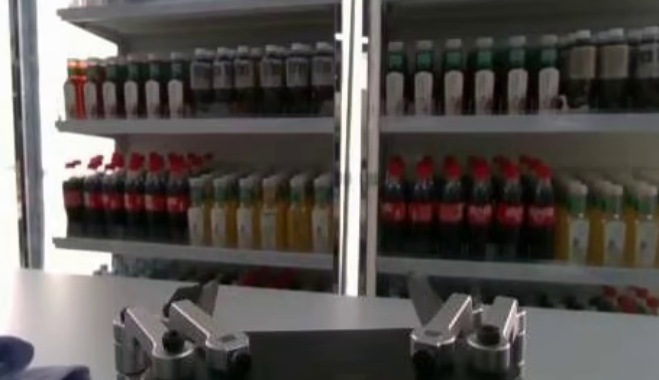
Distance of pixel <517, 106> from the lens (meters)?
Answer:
About 1.186 meters.
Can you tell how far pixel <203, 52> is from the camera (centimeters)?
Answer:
About 134.3 centimeters.
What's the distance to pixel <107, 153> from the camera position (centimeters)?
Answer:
About 177.7 centimeters.
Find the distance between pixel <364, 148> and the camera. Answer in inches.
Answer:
About 45.5 inches.
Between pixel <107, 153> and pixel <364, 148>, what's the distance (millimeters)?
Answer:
About 1115 millimeters.
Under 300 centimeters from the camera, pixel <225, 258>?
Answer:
Yes.
